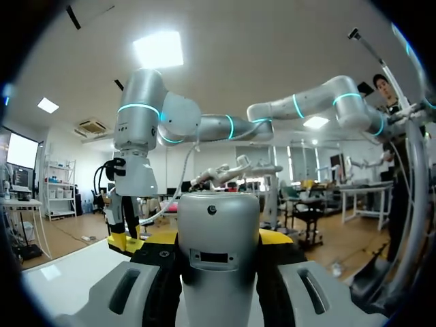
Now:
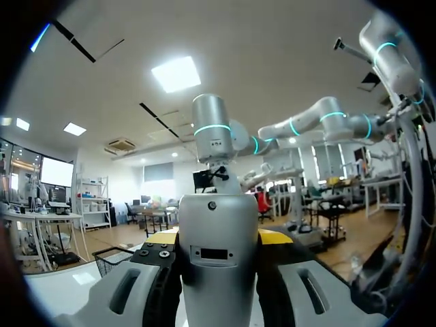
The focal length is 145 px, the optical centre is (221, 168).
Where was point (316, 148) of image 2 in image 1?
[292, 149]
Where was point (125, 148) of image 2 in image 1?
[95, 130]
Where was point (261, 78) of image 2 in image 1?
[249, 68]
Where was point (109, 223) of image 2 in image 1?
[74, 212]
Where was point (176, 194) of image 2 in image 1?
hidden
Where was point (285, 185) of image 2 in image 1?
[255, 183]
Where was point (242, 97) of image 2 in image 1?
[225, 85]
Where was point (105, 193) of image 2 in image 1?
[72, 178]
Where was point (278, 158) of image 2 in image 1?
[252, 153]
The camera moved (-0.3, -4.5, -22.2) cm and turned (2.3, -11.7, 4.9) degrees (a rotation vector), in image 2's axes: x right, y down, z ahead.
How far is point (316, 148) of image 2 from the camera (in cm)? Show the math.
Match in image 1: (292, 149)
Lens distortion: too large to triangulate
Depth: about 477.4 cm
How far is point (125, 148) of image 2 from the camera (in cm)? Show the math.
Match in image 1: (95, 130)
Lens distortion: too large to triangulate
Depth: about 389.0 cm
